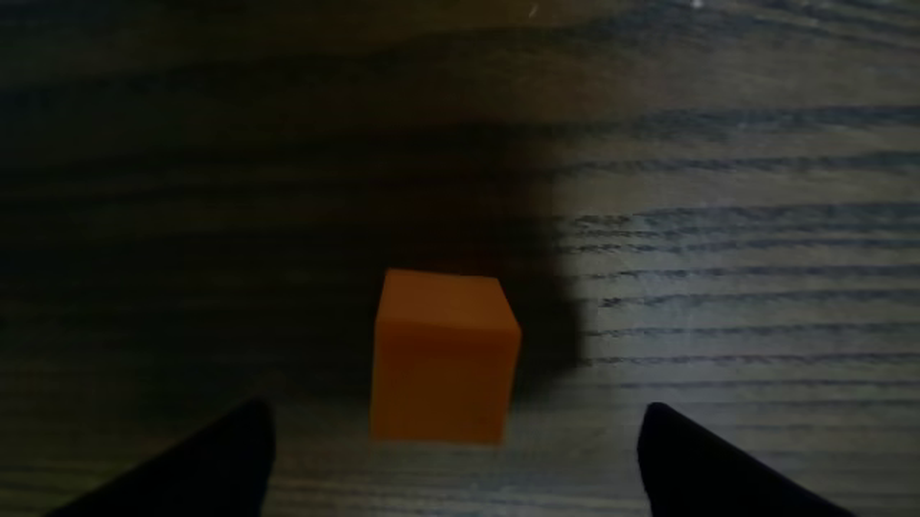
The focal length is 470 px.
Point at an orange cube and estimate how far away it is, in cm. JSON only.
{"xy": [449, 331], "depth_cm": 8.0}
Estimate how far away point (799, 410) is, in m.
0.124
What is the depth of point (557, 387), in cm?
11.7
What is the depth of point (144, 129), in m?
0.093
